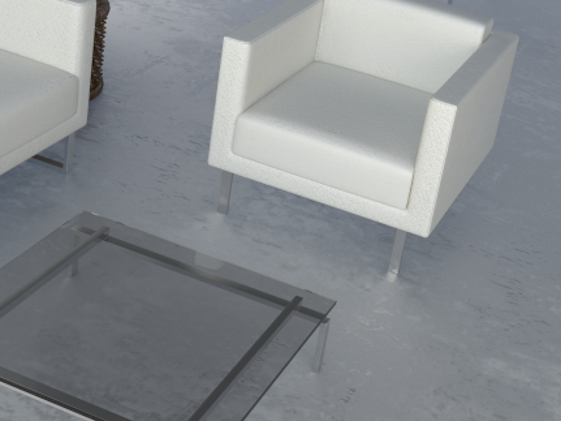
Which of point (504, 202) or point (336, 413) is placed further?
point (504, 202)

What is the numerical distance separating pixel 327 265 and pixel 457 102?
66 cm

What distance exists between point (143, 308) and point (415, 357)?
79 centimetres

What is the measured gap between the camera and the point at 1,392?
9.29ft

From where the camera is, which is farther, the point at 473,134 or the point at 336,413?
the point at 473,134

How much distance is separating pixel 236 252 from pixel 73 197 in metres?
0.57

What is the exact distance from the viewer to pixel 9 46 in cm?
371

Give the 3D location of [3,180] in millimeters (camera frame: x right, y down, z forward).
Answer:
(-881, -98, 3732)

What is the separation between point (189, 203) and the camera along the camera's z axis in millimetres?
3767

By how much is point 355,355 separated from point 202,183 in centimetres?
100

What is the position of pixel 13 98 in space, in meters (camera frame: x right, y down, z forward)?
(-0.78, -0.33, 3.39)

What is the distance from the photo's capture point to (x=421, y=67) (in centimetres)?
388

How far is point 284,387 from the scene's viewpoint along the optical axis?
9.83 ft

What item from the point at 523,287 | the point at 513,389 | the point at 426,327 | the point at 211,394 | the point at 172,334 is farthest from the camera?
the point at 523,287

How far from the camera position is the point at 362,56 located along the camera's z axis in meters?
3.95

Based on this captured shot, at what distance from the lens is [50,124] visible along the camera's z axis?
11.7ft

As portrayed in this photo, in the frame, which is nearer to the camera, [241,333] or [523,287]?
[241,333]

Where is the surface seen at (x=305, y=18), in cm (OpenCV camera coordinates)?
(8, -64, 383)

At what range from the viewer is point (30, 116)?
3442 millimetres

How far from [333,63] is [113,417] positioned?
1857 mm

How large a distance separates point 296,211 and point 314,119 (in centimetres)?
40

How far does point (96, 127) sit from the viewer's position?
417 centimetres

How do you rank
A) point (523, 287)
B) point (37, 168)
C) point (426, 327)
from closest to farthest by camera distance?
point (426, 327) → point (523, 287) → point (37, 168)
